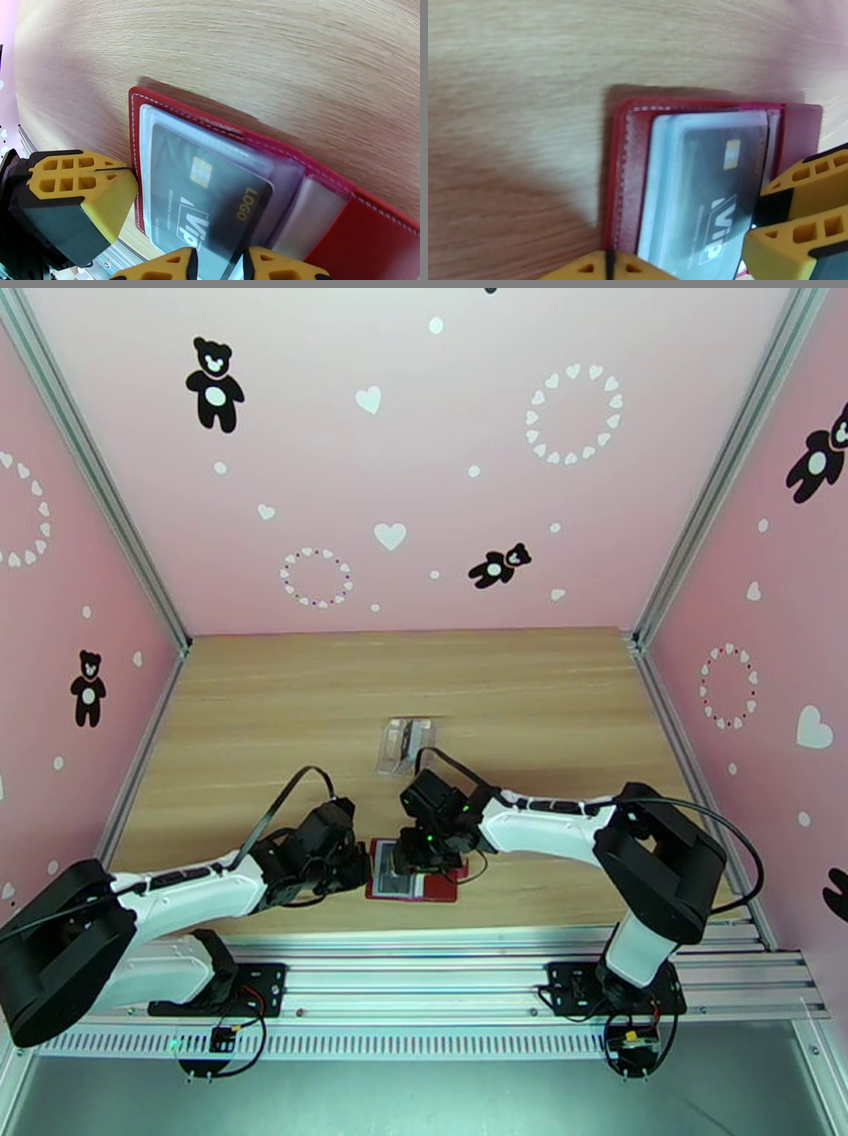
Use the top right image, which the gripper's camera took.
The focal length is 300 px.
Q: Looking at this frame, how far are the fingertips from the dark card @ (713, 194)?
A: The fingertips are 5 centimeters from the dark card @ (713, 194).
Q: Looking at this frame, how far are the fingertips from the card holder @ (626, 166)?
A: The fingertips are 3 centimeters from the card holder @ (626, 166).
